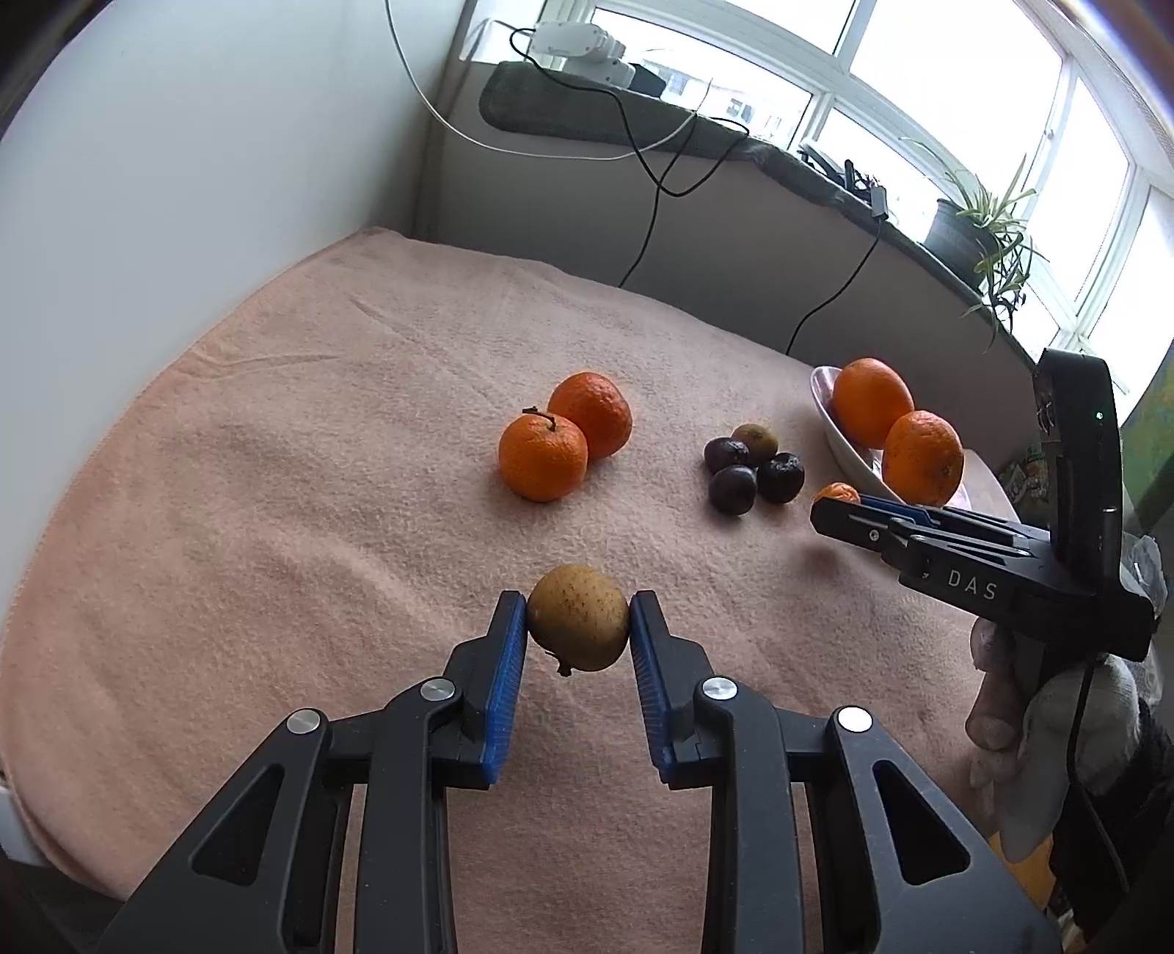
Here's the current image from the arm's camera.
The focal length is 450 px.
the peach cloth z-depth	146 millimetres.
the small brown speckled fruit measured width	26 millimetres.
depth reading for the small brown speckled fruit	109 millimetres.
